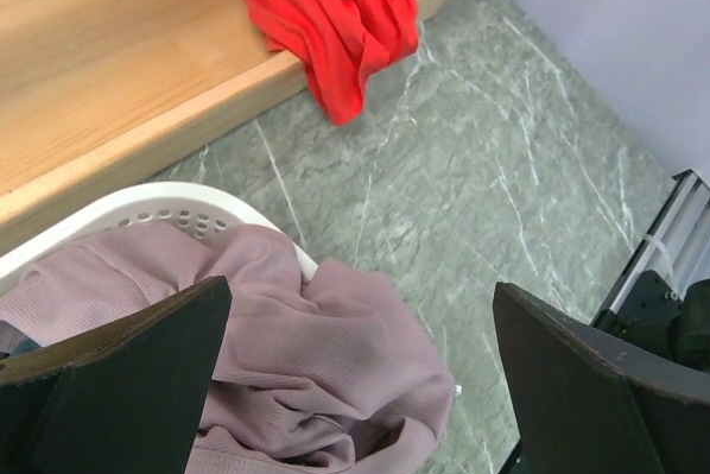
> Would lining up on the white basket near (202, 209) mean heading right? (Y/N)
N.
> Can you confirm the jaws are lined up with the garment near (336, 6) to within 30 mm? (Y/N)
N.
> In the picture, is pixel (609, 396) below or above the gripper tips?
Below.
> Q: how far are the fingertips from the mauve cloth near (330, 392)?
95 mm.
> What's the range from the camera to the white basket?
295 mm.
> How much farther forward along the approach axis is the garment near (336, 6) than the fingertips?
277 mm.
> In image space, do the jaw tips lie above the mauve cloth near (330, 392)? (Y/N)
Y.
